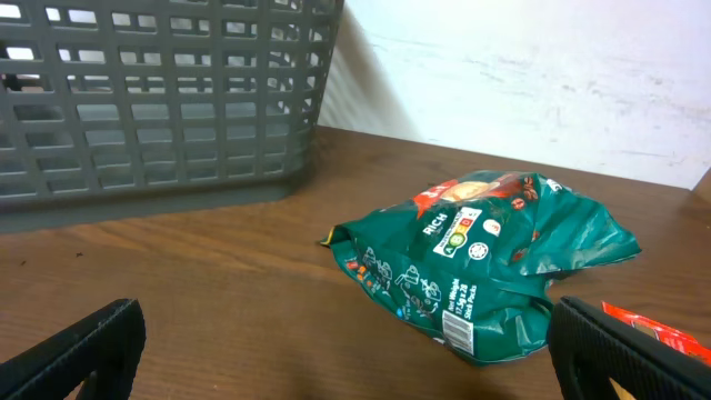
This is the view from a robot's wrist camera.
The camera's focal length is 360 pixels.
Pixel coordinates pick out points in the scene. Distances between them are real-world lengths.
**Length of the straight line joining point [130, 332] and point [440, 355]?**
about 24.4 cm

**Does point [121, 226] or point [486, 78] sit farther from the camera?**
point [486, 78]

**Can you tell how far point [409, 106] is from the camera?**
about 59.0 cm

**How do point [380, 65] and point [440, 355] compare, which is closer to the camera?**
point [440, 355]

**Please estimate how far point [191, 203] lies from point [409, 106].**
about 37.3 cm

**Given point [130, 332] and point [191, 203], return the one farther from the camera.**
point [191, 203]

